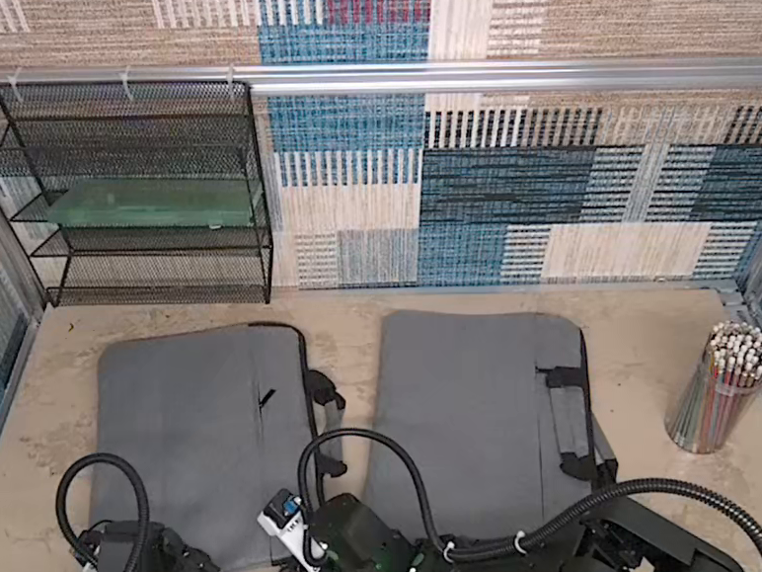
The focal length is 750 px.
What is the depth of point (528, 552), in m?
0.602
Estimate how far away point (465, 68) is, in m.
0.990
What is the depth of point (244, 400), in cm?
104.4
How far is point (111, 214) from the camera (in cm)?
95.4
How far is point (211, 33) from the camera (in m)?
0.925
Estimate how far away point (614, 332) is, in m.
1.207
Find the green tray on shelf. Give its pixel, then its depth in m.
(157, 204), 0.951 m
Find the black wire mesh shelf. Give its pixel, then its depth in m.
(121, 192), 0.996 m
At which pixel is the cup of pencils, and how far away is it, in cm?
(736, 359), 90.0 cm
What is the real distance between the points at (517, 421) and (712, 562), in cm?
49.0
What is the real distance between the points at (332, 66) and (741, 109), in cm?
56.6
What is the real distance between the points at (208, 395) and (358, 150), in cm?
40.9
